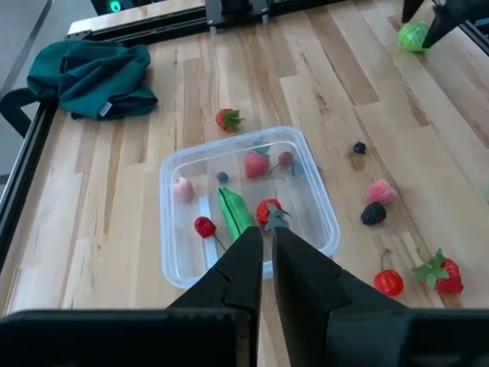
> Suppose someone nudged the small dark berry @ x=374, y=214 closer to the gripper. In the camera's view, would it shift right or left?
left
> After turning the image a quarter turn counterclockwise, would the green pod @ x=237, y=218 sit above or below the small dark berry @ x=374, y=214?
below
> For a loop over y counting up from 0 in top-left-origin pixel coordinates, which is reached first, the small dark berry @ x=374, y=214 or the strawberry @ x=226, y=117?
the strawberry
